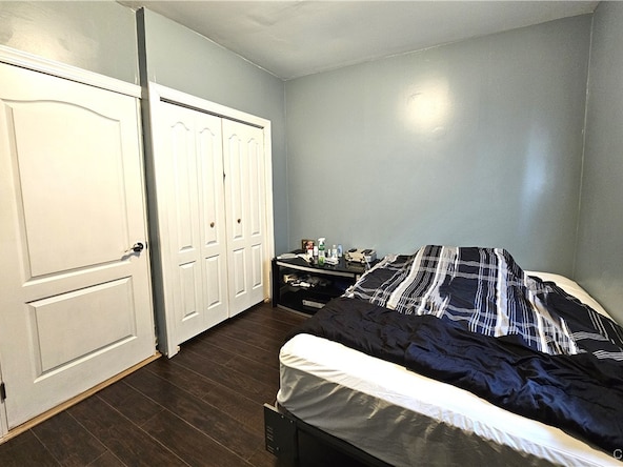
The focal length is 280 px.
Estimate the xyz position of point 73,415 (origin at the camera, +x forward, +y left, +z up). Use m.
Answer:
(1.71, 1.40, -1.07)

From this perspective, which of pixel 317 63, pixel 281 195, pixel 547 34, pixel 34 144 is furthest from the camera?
pixel 281 195

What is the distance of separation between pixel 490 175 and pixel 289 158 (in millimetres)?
2137

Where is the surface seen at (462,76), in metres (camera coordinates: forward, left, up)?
(2.43, -1.33, 1.38)

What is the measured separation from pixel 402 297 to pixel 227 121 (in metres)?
2.17

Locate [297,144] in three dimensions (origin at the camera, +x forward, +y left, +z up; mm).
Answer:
(3374, 164, 1060)

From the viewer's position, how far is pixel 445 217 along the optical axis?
263 cm

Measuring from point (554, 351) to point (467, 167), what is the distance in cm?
175

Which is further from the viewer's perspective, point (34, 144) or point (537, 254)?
point (537, 254)

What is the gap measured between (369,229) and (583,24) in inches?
89.6

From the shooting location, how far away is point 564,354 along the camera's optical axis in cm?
112

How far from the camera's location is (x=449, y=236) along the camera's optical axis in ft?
8.62

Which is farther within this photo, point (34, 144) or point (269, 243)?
point (269, 243)

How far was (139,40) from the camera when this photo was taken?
2070 millimetres

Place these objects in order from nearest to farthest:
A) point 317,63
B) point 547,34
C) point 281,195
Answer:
1. point 547,34
2. point 317,63
3. point 281,195

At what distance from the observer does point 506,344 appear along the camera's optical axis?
1218 millimetres

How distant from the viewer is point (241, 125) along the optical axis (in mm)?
2825

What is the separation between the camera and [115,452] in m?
1.46

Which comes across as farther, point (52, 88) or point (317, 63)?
point (317, 63)

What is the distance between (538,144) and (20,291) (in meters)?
3.65

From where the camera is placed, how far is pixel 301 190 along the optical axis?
3413 millimetres

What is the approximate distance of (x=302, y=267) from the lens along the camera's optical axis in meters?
2.90

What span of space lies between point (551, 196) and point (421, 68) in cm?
157
